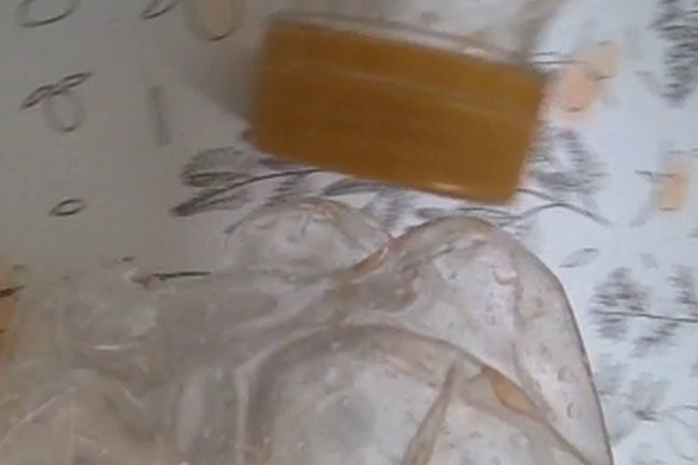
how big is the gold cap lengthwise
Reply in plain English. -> Roughly 37 mm at its longest.
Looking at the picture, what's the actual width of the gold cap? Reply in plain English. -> Somewhere near 18 mm.
